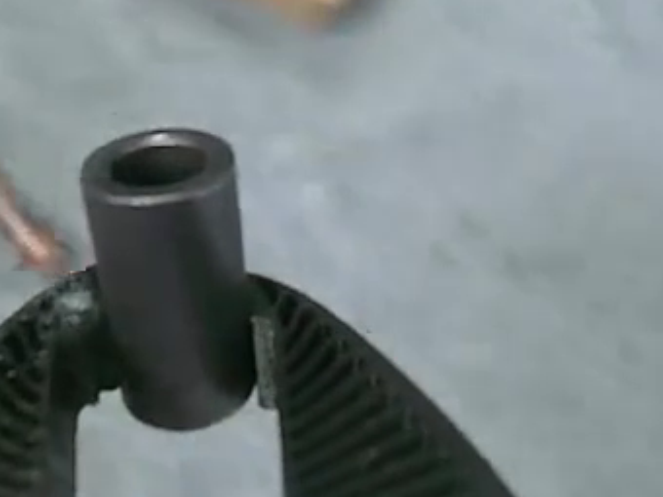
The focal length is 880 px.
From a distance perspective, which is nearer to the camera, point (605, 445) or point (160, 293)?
point (160, 293)

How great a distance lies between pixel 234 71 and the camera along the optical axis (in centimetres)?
31.8

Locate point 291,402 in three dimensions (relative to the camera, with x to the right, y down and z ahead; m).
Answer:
(-0.005, 0.019, 0.109)

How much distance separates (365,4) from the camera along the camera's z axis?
332 mm

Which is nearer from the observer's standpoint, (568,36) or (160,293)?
(160,293)

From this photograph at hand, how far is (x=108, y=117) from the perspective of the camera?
305mm

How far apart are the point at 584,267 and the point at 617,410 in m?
0.06

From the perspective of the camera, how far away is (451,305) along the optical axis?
34.5cm

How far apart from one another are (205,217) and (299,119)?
21.5cm

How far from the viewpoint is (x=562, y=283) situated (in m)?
0.36

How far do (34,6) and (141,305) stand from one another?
0.21m

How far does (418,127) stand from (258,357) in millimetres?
226

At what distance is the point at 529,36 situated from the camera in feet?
1.15

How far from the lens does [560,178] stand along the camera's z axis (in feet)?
1.17

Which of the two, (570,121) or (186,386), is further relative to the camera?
(570,121)

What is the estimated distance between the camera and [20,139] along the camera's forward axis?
29.6cm

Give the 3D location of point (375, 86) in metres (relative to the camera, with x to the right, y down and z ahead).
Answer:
(0.017, -0.061, 0.334)

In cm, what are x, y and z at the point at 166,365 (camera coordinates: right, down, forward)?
(-2.3, 1.6, 12.5)

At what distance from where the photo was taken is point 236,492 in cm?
32.2

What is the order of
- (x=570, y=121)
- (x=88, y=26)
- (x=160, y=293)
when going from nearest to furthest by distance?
(x=160, y=293) → (x=88, y=26) → (x=570, y=121)

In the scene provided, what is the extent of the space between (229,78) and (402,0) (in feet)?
0.24

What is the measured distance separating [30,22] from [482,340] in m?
0.20

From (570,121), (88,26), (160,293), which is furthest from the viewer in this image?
(570,121)
